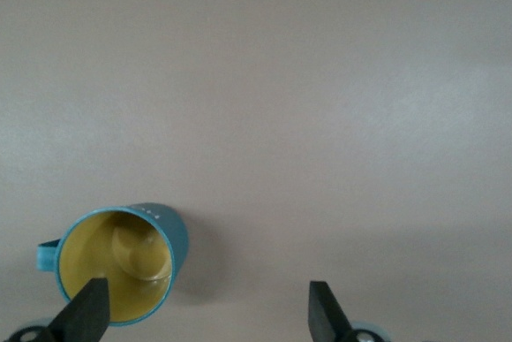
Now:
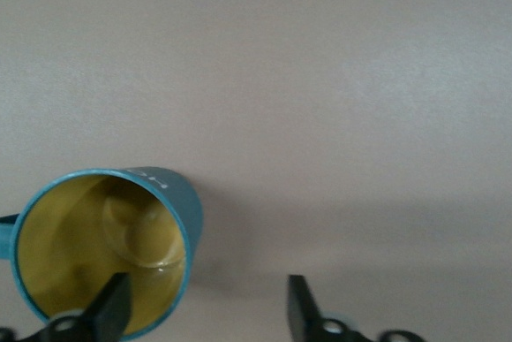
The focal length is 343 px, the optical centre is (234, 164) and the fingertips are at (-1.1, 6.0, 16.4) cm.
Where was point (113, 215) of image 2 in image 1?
[120, 241]
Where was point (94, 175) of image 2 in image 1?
[107, 211]
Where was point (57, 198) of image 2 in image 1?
[83, 229]
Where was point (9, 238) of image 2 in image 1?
[53, 256]
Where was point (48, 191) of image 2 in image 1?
[79, 224]
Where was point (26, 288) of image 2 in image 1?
[66, 293]
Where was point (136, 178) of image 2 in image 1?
[137, 211]
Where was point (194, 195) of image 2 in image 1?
[181, 224]
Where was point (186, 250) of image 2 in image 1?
[172, 265]
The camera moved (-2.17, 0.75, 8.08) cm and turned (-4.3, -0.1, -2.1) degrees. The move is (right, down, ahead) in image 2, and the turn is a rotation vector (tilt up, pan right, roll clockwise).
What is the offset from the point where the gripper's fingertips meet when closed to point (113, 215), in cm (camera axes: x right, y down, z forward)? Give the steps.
In image 1: (120, 241)
Lens distortion: small
With the camera's turn undone = (120, 241) rotated by (4.3, 0.1, 2.1) degrees = (120, 210)
Parallax in x = 120 - 113 = 7 px, too small to triangulate
Estimated depth: about 24.7 cm
Right of the camera = (x - centre x) * depth / focal length = (113 - 234) * 24.7 / 343 = -8.7 cm
Down from the camera = (y - centre y) * depth / focal length = (215 - 164) * 24.7 / 343 = 3.7 cm
Offset = (right, down, depth) - fingertips = (-8.7, 3.7, 24.7) - (-1.1, 6.0, 16.4) = (-7.6, -2.3, 8.3) cm
If I closed now, would that point be between the fingertips? no
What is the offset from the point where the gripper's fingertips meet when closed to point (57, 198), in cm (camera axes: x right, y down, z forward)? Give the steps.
In image 1: (83, 229)
Lens distortion: small
With the camera's turn undone = (83, 229) rotated by (4.3, 0.1, 2.1) degrees = (84, 197)
Parallax in x = 84 - 57 = 27 px
Pixels from centre = 84 - 234 = -150 px
Depth = (focal length * move right - pixels from centre * move ahead) / parallax = (343 * (-2.17) - (-150) * 8.08) / 27 = (-744.31 - (-1212)) / 27 = 467.69 / 27 = 17.3 cm
Right of the camera = (x - centre x) * depth / focal length = (57 - 234) * 17.3 / 343 = -8.9 cm
Down from the camera = (y - centre y) * depth / focal length = (198 - 164) * 17.3 / 343 = 1.7 cm
Offset = (right, down, depth) - fingertips = (-8.9, 1.7, 17.3) - (-1.1, 6.0, 16.4) = (-7.8, -4.3, 0.9) cm
If I closed now, would that point be between the fingertips? no
